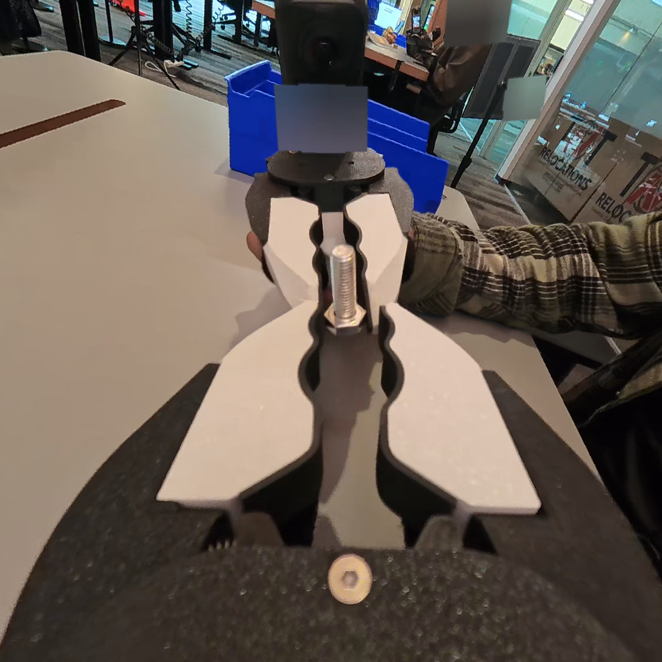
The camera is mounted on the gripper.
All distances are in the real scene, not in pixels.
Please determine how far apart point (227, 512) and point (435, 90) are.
225.0 cm.
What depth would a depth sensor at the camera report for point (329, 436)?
23.3 cm.
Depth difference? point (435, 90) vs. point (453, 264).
149.4 cm.
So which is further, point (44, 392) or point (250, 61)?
Point (250, 61).
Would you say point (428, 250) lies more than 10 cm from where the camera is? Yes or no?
Yes.
